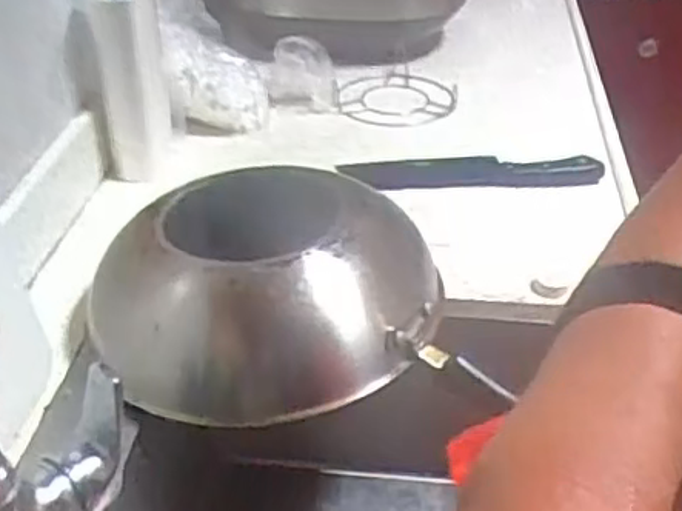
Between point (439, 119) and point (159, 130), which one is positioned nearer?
point (159, 130)

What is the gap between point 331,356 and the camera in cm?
67.1

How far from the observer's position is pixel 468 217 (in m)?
1.025

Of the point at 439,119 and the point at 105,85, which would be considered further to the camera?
the point at 439,119

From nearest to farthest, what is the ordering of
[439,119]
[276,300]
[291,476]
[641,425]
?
[641,425] → [276,300] → [291,476] → [439,119]

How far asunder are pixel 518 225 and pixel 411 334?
403 mm

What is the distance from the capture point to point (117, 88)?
37.43 inches

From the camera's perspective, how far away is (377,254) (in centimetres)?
68.8

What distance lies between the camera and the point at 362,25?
1.190m

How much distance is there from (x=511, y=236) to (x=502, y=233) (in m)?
0.013

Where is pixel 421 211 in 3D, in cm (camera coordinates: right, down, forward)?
(9.2, -5.1, 101.0)

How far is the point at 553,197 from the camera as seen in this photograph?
1.005 m

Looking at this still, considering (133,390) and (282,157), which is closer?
(133,390)

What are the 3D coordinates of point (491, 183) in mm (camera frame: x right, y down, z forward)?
(167, -79, 969)

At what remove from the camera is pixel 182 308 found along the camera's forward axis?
65.8cm

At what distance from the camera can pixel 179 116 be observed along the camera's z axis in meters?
1.040

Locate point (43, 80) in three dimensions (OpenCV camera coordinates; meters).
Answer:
(-0.296, -0.174, 0.876)

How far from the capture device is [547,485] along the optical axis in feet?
0.752

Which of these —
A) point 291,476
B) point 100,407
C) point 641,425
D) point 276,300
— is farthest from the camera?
point 291,476

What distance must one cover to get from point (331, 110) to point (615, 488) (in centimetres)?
92.3

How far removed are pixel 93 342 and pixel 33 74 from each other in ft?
0.988

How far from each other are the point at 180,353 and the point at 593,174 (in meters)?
0.538

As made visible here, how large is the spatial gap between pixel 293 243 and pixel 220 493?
0.326m
